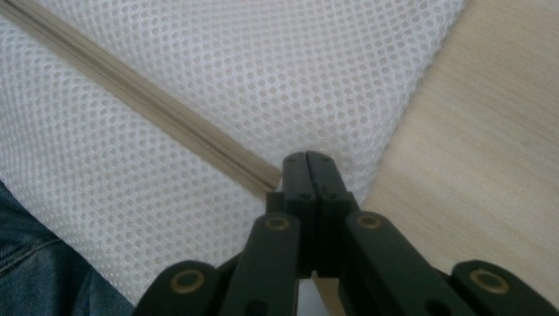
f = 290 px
does the camera sit more than 200 millimetres from the spot at (400, 62)
No.
The spot at (128, 199) to the spot at (400, 62), how far (millimeters)? A rough figure will do. Don't use digits.
One hundred nine millimetres.
Say the depth of the spot at (257, 237). Answer in millimeters. A rough figure will do. Don't use digits.
Sixty-one millimetres.
How much distance separates the camera from the spot at (384, 36) (millimeters)? A rough figure will do. Don't use digits.
One hundred seven millimetres.
How far are the spot at (384, 36) and the spot at (189, 167) from each other (millimeters)? A rough figure will do. Don't use digits.
Eighty-six millimetres.
Now determine: the spot at (189, 167) or the spot at (145, 62), which is farther from the camera?
The spot at (145, 62).
Depth order question: does the spot at (434, 36) come after the spot at (128, 199) going away from the camera?
Yes.
